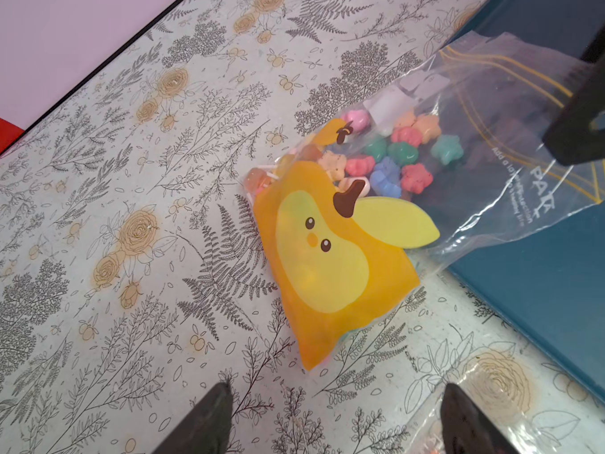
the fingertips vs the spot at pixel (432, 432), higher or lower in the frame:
higher
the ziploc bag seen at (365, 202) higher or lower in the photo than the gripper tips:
higher
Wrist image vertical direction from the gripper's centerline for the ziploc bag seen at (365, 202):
up
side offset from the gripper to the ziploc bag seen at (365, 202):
right: 15 mm
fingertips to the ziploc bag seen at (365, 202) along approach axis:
98 mm
